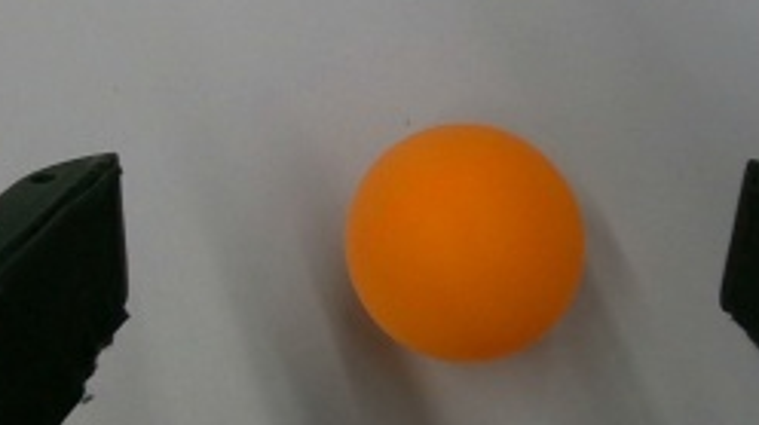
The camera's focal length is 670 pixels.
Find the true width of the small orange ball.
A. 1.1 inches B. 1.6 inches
B
